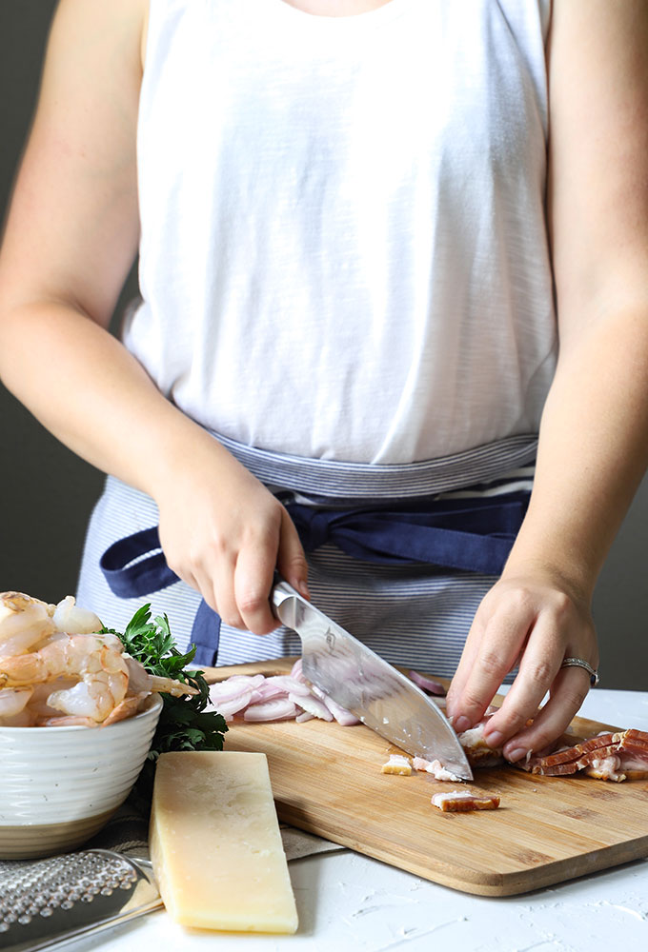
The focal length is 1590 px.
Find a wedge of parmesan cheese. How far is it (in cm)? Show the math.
Location: (220, 842)
Edges: (190, 751), (247, 930)
Span in the image = √((247 − 190)² + (930 − 751)²) = 188 px
True span ≈ 10.4 cm
Depth = focal length × true span ÷ span in the image = 1590 × 10.4 ÷ 188 = 88.0 cm
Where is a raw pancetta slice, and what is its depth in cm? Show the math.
Location: (464, 802)
Edges: (431, 801), (498, 802)
Span in the image = √((498 − 431)² + (802 − 801)²) = 67 px
True span ≈ 4.2 cm
Depth = focal length × true span ÷ span in the image = 1590 × 4.2 ÷ 67 = 99.7 cm
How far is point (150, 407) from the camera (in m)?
1.250
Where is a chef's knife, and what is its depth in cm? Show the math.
Location: (368, 684)
Edges: (271, 596), (471, 777)
Span in the image = √((471 − 271)² + (777 − 596)²) = 270 px
True span ≈ 18.9 cm
Depth = focal length × true span ÷ span in the image = 1590 × 18.9 ÷ 270 = 111.3 cm
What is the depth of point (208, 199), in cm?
130.1
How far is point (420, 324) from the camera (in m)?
1.291
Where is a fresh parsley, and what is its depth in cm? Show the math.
Location: (174, 710)
Edges: (148, 604), (148, 807)
Span in the image = 807 − 604 = 203 px
True span ≈ 13.3 cm
Depth = focal length × true span ÷ span in the image = 1590 × 13.3 ÷ 203 = 104.2 cm
